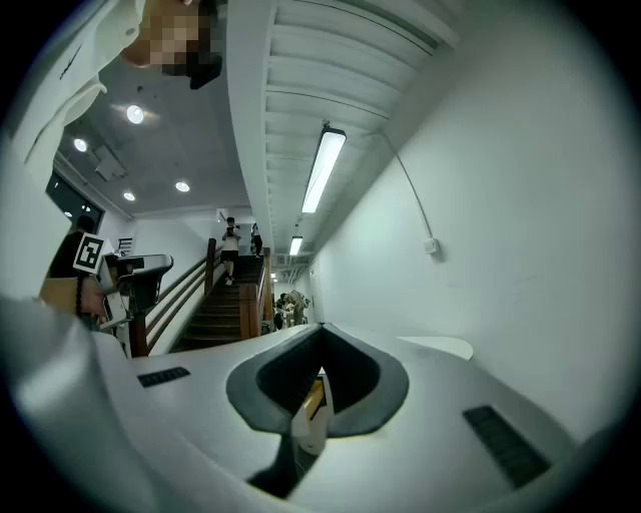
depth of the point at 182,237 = 2.308 metres
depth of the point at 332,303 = 3.070 metres
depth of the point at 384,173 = 1.370 metres
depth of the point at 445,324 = 0.773 metres
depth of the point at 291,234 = 3.860 metres
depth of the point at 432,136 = 0.782 metres
